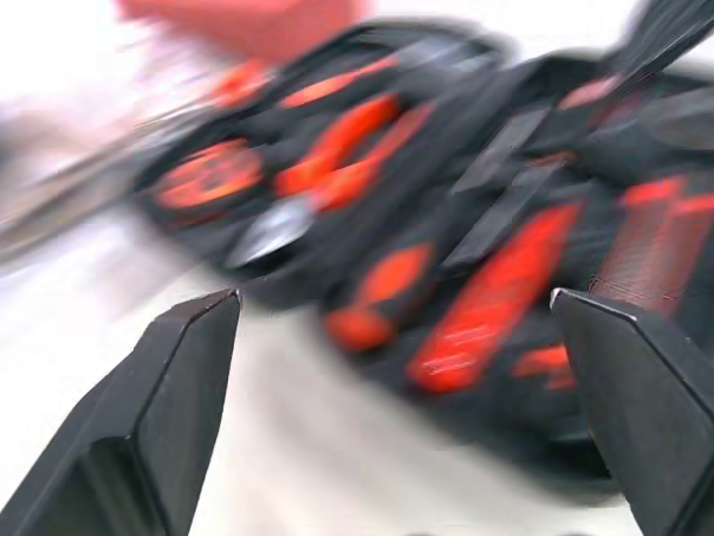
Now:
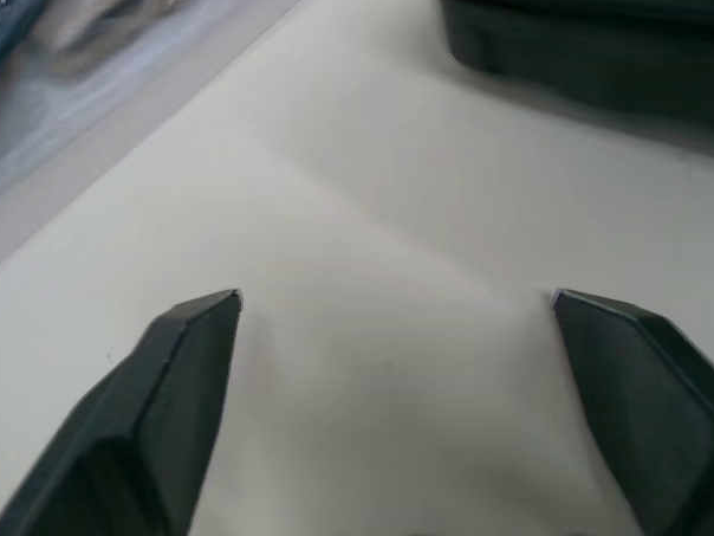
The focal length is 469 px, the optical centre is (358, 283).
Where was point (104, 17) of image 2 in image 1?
[43, 212]
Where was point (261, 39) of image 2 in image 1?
[177, 292]
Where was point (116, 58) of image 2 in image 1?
[47, 255]
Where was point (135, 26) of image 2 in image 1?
[72, 221]
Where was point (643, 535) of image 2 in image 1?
on the gripper
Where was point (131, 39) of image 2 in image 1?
[66, 235]
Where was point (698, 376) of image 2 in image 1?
on the gripper
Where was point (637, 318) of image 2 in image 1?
on the gripper
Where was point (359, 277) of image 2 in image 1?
out of view
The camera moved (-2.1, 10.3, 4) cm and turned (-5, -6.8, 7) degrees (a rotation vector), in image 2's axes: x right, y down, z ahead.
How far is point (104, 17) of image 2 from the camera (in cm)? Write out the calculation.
Match in image 1: (43, 212)
Lens distortion: small
With the camera's turn undone = (43, 212) rotated by (5, 6.8, -7) degrees = (106, 210)
Shift in y = 210 - 17 = 193 px
Pixels from centre = 210 - 283 = -73 px
Depth = (focal length × move down - pixels from centre × move ahead) / shift = (469 × 10.3 - (-73) × 4) / 193 = (4830.7 - (-292)) / 193 = 5122.7 / 193 = 26.5 cm
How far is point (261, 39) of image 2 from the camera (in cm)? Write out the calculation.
Match in image 1: (177, 292)
Lens distortion: small
With the camera's turn undone = (177, 292) rotated by (5, 6.8, -7) degrees = (238, 269)
Shift in y = 269 - 39 = 230 px
Pixels from centre = 269 - 283 = -14 px
Depth = (focal length × move down - pixels from centre × move ahead) / shift = (469 × 10.3 - (-14) × 4) / 230 = (4830.7 - (-56)) / 230 = 4886.7 / 230 = 21.2 cm
